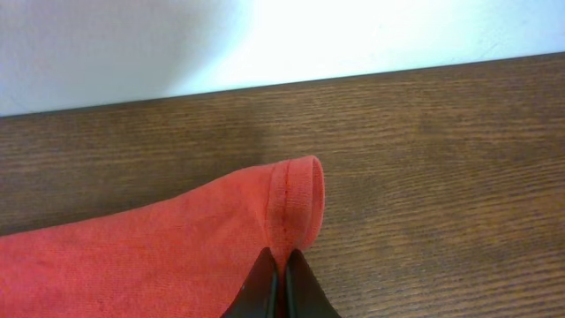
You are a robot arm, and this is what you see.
What's the depth to the spot at pixel (48, 218)?
A: 14.3 centimeters B: 23.1 centimeters

A

Where along the depth axis is the spot at pixel (207, 95), counting from the camera?
A: 8.9 centimeters B: 2.8 centimeters C: 5.0 centimeters D: 16.1 centimeters

D

Check: the spot at pixel (225, 175) nearer than 30 centimeters to camera?
A: Yes B: No

A

Please determine whether the spot at pixel (82, 167) is closer to the camera than the spot at pixel (214, 301).
A: No B: Yes

A

Length of the straight line joining the spot at pixel (214, 301) and the spot at pixel (225, 175)?
A: 5.9 centimeters B: 11.0 centimeters

A

